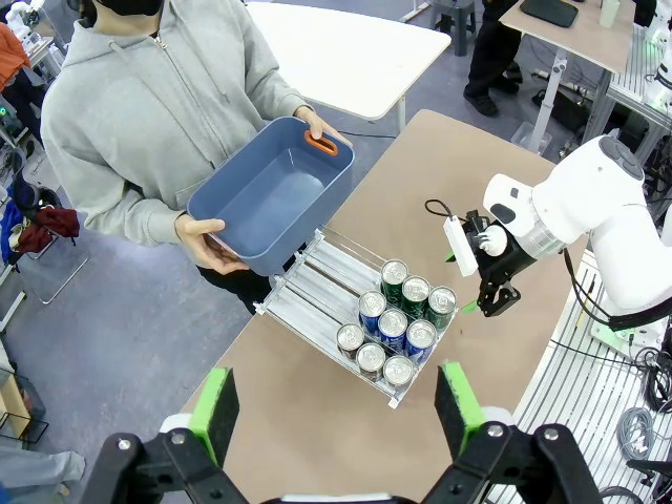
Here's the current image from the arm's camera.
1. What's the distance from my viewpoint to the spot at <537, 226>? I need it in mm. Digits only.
412
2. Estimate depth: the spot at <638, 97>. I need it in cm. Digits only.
119.5
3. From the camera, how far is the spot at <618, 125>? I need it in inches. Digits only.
67.4
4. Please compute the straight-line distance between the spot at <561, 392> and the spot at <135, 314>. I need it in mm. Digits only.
2030
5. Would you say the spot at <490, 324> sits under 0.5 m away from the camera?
No.
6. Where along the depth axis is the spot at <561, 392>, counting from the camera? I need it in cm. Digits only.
78.2
